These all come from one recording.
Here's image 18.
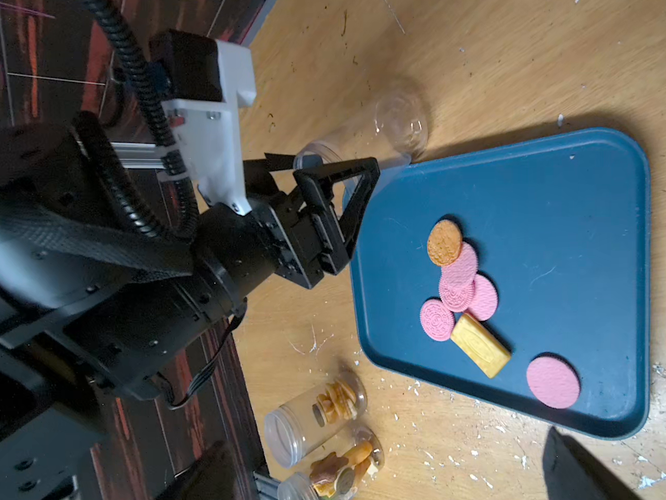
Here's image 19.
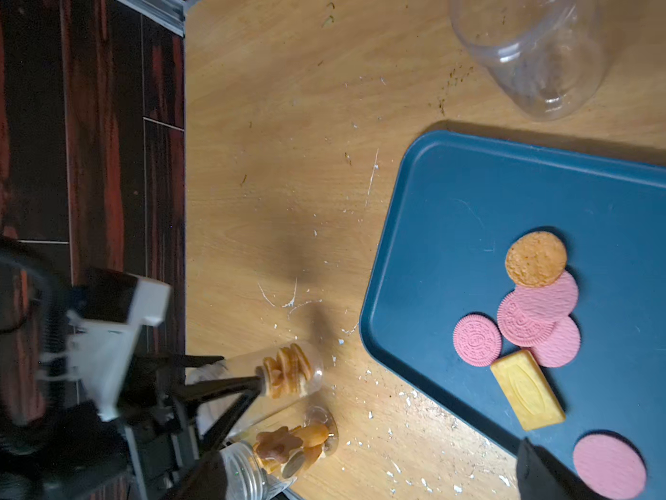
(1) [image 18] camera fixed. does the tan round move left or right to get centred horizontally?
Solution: left
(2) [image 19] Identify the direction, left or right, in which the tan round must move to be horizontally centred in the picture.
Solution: left
